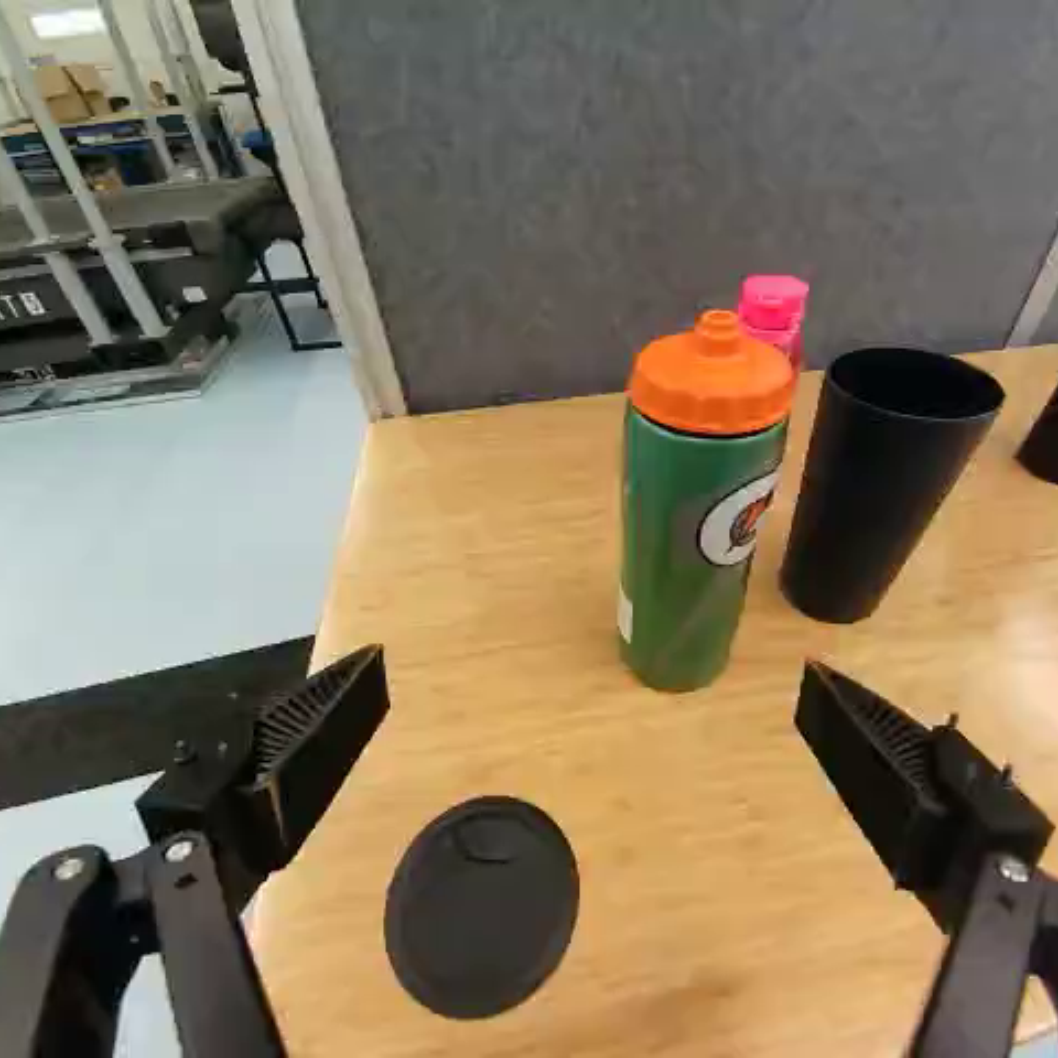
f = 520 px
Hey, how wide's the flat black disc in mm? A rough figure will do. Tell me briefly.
The flat black disc is approximately 94 millimeters in width.

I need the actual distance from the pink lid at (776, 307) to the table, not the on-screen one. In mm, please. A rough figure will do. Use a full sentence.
Measured point to point, the pink lid at (776, 307) and the table are 259 millimeters apart.

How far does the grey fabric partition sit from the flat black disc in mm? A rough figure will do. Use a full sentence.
Between the flat black disc and the grey fabric partition, the distance is 632 millimeters.

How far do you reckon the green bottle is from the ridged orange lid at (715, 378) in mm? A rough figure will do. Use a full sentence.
A straight line from the green bottle to the ridged orange lid at (715, 378) would be 89 millimeters long.

